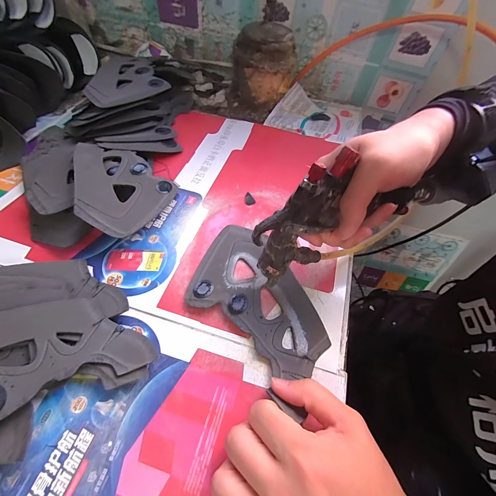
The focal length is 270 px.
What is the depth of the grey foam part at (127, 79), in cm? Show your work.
Endpoints: (82, 92), (154, 70)
True size ≈ 12.1 cm
Size in the image = sqrt((154 - 82)^2 + (92 - 70)^2) = 75 px
Depth = focal length * true size / size in the image = 270 * 12.1 / 75 = 43.6 cm
